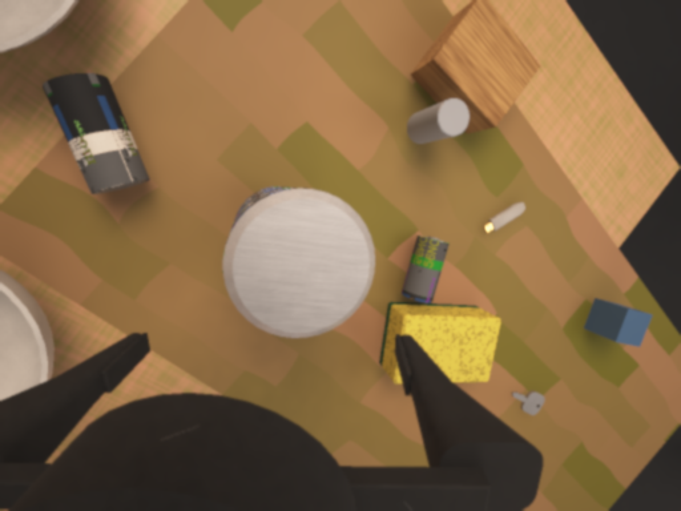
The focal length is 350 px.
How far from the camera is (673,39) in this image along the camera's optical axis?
3.659 ft

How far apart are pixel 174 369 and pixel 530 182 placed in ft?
1.088

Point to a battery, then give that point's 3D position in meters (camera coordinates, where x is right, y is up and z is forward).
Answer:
[424, 269], at (0.066, -0.011, 0.274)

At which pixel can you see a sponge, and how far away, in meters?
(443, 338), 0.278 meters

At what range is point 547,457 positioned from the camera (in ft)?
1.260

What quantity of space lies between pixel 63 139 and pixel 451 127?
9.71 inches

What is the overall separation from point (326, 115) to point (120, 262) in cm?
17.7

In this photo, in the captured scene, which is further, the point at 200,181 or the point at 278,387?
the point at 278,387

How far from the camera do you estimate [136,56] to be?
22.1cm

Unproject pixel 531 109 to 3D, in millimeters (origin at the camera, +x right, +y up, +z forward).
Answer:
(162, 123, 299)

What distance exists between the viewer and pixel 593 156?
32.4 cm

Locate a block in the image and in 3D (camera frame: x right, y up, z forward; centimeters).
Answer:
[478,65], at (9.4, 13.0, 24.1)

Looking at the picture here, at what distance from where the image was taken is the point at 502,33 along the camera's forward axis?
24.1 centimetres

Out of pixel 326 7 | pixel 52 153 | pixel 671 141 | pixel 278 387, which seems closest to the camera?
pixel 52 153

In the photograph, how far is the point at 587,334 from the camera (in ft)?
1.194

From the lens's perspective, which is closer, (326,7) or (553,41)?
(326,7)

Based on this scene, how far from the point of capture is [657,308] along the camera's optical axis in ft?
1.256

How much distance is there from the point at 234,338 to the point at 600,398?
15.62 inches

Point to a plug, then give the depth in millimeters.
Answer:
(504, 217), 305 millimeters

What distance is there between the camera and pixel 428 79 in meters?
0.255

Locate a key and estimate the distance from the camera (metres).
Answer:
(530, 401), 0.357 metres

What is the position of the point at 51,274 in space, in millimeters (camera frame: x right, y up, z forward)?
(-191, -13, 232)

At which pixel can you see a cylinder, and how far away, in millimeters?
(439,121), 229 millimeters
